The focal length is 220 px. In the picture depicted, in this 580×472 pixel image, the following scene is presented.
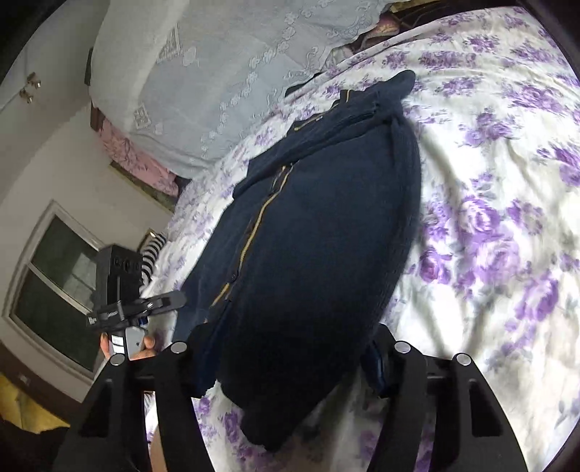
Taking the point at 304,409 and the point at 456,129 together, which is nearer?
the point at 304,409

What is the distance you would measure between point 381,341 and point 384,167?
0.418 feet

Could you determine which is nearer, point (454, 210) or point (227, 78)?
point (454, 210)

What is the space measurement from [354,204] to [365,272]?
0.190ft

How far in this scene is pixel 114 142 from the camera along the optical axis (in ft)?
3.948

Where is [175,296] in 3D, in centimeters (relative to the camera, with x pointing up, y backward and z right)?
(-5.3, -21.2, -12.4)

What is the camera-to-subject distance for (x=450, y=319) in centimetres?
7.4

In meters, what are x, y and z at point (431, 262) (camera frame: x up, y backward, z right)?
(-0.007, -0.094, 0.069)

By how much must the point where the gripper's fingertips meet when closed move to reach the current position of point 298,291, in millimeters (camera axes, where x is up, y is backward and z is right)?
(9, -9, 3)

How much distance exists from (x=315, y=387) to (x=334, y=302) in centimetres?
4.6

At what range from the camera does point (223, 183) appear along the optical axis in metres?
0.565

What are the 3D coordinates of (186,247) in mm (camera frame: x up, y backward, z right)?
(-1, -470, -239)

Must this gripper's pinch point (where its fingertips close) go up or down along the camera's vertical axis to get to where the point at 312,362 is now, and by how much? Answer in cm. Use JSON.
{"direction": "down", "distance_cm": 2.3}

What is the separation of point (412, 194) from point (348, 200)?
5.0 cm

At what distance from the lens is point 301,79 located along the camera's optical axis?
0.579 metres

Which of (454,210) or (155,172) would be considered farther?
(155,172)

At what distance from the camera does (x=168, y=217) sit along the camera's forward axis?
177.0cm

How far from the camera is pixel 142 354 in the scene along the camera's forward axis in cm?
23.0

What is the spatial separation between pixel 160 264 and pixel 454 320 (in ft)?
2.241

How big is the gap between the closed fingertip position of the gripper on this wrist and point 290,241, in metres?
0.061

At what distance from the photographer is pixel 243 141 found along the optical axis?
68.9 centimetres

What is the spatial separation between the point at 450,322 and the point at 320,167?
0.192 metres

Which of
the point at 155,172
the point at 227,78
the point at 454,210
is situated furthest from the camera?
the point at 155,172

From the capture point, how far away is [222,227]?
349 mm

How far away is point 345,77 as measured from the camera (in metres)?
0.341

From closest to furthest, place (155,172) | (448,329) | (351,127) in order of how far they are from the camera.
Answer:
(448,329)
(351,127)
(155,172)

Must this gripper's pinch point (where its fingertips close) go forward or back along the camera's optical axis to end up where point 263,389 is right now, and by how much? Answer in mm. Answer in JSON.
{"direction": "back", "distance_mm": 21}
